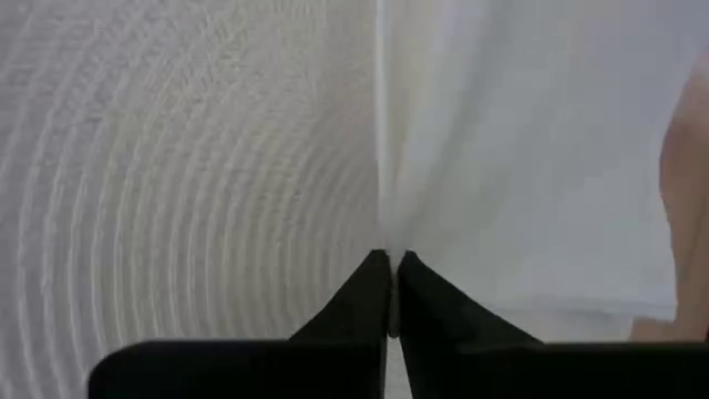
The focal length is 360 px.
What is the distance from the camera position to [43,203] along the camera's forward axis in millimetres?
101

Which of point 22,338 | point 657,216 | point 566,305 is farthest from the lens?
point 657,216

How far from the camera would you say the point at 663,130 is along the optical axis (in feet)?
0.820

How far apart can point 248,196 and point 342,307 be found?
2.84 inches

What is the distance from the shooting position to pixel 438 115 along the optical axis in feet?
0.530

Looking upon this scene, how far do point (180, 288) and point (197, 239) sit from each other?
0.017m

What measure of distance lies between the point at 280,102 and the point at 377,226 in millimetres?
63

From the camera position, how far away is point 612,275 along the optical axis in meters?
0.239

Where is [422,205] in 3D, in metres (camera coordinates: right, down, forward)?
(0.029, 0.001, 0.163)

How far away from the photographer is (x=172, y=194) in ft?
0.381

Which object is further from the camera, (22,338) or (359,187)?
(359,187)

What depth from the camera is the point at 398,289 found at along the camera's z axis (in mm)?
89

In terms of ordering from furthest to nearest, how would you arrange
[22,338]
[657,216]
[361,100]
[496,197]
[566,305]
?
[657,216] > [566,305] > [496,197] > [361,100] > [22,338]

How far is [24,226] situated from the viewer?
0.327 ft

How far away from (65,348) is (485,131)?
18.3 centimetres

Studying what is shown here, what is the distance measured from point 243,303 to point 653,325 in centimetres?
31.1

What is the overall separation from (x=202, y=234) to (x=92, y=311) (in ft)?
0.127

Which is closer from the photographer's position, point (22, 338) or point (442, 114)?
point (22, 338)

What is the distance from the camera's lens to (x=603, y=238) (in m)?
0.230

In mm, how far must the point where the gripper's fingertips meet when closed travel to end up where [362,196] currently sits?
45

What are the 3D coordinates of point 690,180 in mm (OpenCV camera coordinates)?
(270, -18, 287)

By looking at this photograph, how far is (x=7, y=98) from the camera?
0.316 feet

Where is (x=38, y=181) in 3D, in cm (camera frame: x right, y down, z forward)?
(-9.0, -0.6, 10.0)

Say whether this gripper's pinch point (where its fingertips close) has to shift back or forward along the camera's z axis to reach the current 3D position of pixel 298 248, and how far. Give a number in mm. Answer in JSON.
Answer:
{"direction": "forward", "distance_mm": 28}

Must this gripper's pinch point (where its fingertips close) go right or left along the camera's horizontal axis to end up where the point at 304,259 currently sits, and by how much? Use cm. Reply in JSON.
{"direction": "left", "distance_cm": 3.1}

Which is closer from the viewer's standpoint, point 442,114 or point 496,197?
point 442,114

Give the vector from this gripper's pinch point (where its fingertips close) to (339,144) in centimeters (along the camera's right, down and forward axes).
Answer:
(-1.7, -4.2, 3.2)
